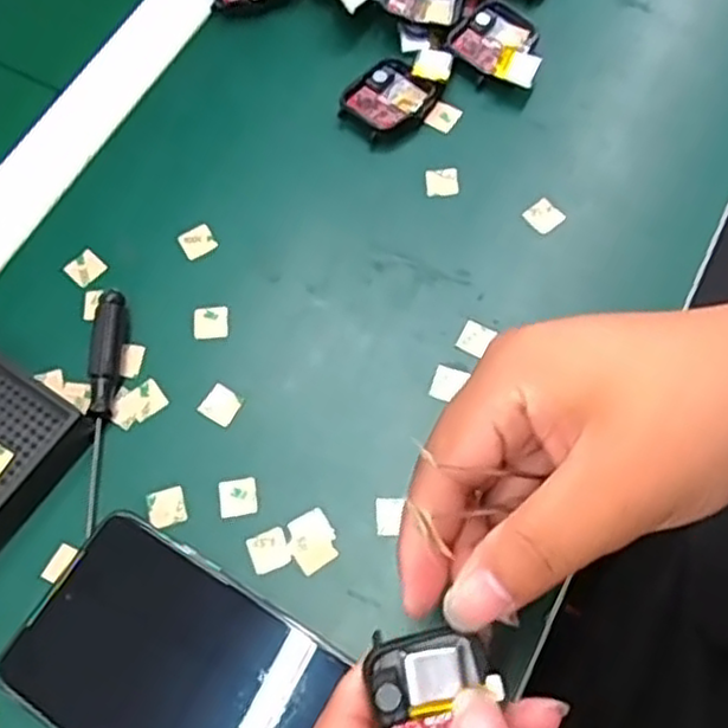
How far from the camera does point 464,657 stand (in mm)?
249

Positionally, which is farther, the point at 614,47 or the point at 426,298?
the point at 614,47

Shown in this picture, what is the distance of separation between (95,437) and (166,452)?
0.03 meters

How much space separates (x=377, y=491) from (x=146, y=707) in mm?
120

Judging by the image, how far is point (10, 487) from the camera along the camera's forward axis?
0.34 meters

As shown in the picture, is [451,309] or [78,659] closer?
[78,659]

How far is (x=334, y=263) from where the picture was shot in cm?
39.3

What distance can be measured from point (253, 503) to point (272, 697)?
7.8 centimetres

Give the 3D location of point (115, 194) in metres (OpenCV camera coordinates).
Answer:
(-0.125, -0.085, 0.412)

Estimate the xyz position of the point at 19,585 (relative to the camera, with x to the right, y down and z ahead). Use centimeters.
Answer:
(-14.0, 9.0, 33.5)

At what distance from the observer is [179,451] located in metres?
0.36

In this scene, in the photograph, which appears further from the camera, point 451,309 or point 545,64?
point 545,64

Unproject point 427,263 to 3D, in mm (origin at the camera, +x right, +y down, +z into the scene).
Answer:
(30, -48, 388)

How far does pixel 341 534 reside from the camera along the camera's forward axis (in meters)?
0.34

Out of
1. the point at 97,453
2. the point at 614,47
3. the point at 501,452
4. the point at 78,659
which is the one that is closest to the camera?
the point at 501,452

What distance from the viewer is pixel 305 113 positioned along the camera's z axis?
0.43 metres

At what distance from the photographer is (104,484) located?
350mm

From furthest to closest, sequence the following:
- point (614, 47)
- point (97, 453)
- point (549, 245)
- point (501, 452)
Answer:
1. point (614, 47)
2. point (549, 245)
3. point (97, 453)
4. point (501, 452)

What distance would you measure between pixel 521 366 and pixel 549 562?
2.24 inches

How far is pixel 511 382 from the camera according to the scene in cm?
24.2

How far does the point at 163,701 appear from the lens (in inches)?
12.02

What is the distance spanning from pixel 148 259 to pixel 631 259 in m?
0.23

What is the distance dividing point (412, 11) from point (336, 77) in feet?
0.17
